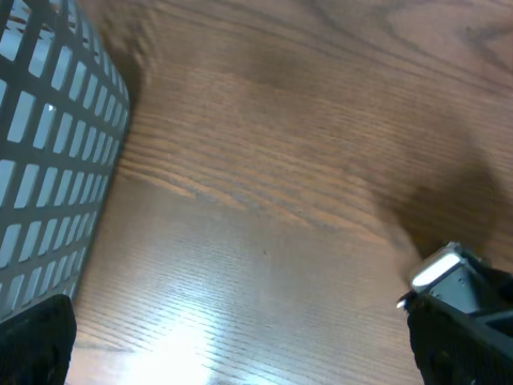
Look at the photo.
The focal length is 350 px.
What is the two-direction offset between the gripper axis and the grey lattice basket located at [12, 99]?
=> 11.2 centimetres to the left, 3.8 centimetres up.
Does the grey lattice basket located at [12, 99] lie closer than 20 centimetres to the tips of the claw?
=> Yes.
